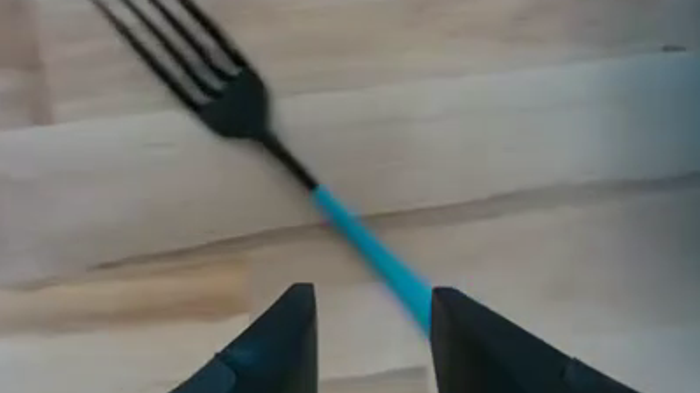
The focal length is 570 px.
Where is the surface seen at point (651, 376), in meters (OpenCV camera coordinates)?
(0.099, 0.059, 0.189)

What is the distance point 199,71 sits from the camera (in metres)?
0.164

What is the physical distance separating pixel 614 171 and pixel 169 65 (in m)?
0.140

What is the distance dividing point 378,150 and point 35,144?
0.100 meters

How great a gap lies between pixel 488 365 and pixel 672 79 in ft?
0.475

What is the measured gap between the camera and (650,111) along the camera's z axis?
0.181 m

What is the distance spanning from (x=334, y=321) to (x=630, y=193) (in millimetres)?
102

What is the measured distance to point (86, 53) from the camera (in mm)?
161

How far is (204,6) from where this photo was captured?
163mm

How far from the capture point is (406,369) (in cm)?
17.9

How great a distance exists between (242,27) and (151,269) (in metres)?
0.077

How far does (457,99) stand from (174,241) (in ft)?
0.312

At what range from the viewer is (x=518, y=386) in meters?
0.069

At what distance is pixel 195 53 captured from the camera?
16.4 cm

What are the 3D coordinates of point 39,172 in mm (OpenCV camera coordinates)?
(-91, -7, 162)

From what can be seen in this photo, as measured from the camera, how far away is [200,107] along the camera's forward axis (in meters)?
0.165

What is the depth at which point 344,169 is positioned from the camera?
0.563 feet

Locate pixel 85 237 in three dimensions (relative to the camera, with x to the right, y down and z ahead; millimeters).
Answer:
(-79, 12, 165)

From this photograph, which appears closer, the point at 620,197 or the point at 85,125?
the point at 85,125
